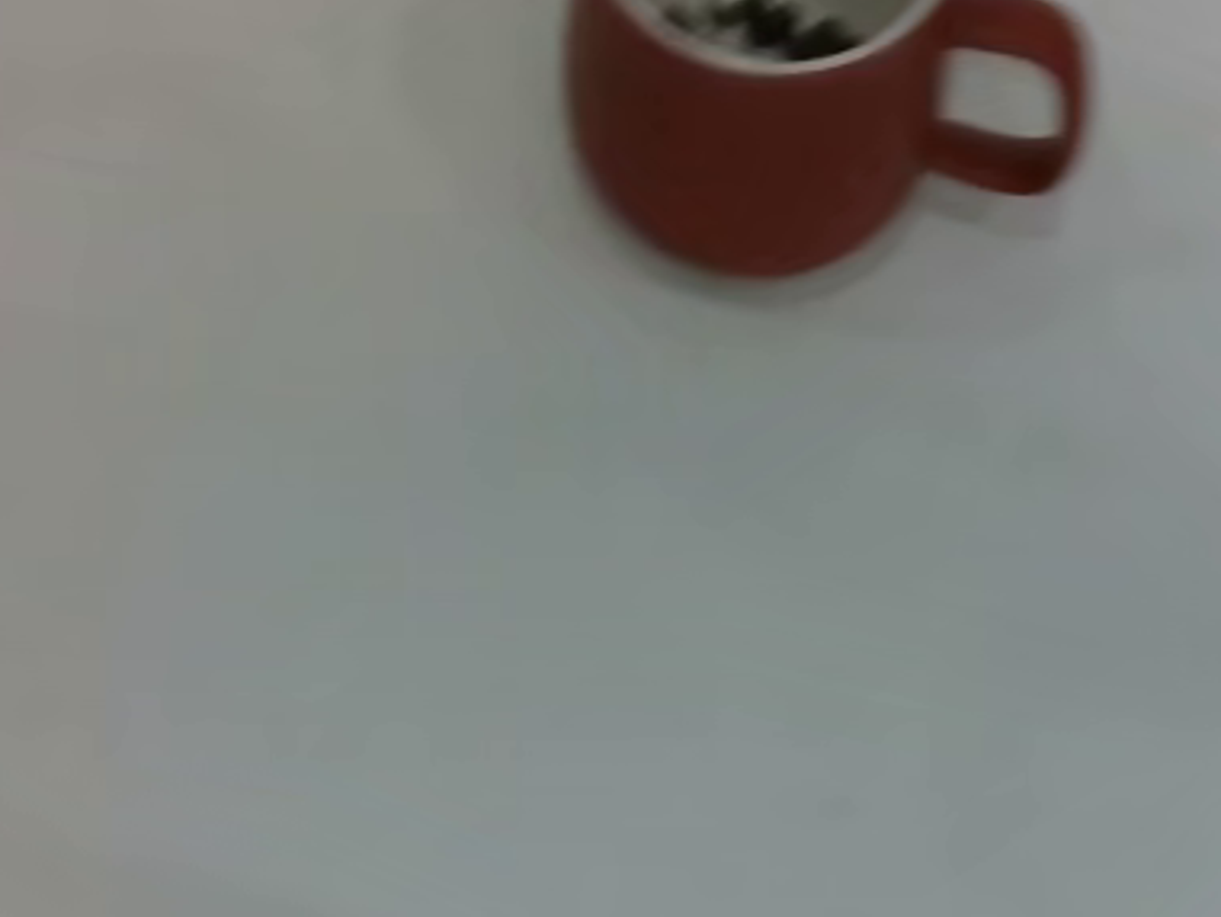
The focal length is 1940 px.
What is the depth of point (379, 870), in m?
0.452
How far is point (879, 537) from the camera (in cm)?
48.2
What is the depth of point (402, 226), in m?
0.498
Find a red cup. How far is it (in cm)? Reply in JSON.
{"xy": [773, 104], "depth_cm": 43.0}
